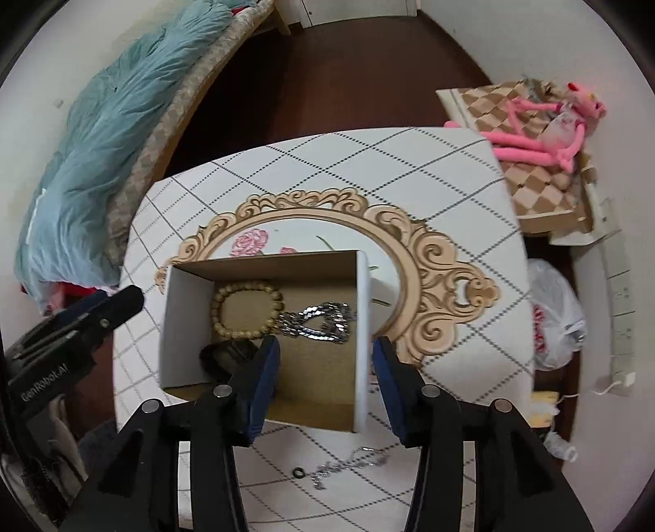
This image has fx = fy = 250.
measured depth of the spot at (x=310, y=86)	97.5 cm
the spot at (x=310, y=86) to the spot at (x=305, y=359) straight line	126.3 cm
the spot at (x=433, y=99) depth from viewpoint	79.5 cm
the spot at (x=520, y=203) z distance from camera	41.0 cm
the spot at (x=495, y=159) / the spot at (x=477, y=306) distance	17.7 cm
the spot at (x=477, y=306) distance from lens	19.6 cm
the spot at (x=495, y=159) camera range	22.2 cm
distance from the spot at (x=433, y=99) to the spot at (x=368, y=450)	117.2 cm
